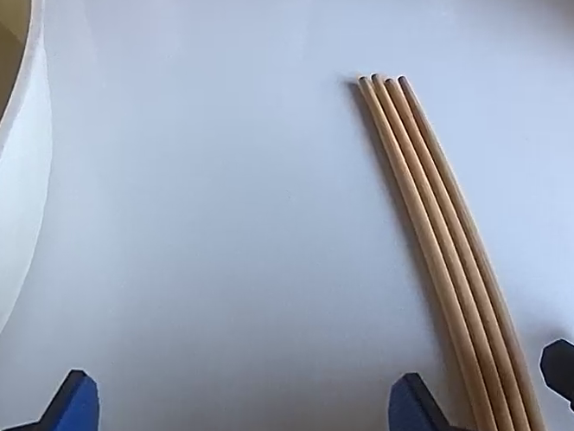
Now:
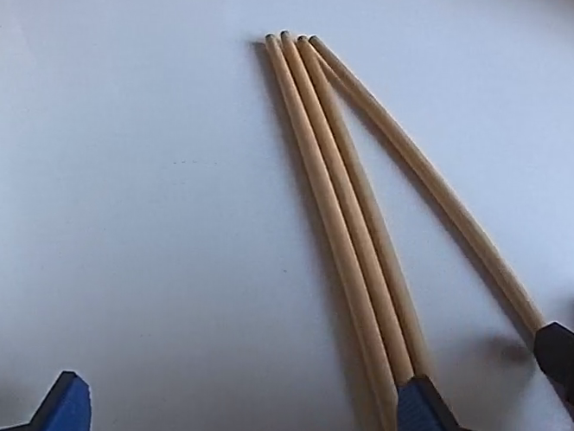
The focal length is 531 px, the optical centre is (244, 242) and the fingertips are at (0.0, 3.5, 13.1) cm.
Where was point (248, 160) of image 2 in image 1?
[342, 190]
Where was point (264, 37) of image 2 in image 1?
[357, 79]
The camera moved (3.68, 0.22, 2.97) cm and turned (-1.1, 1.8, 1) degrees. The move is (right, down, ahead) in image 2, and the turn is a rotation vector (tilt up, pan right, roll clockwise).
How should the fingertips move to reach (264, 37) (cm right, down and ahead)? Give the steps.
In image 1: (357, 79)
Lens distortion: too large to triangulate
Depth by eye ≈ 21.6 cm
Right of the camera ≈ 0.8 cm
Down from the camera ≈ -8.8 cm
From the fingertips = (right, down, depth) - fingertips = (0.8, -8.8, 21.6) - (0.0, 3.5, 13.1) = (0.8, -12.3, 8.5) cm
Is that point where the fingertips would close? no
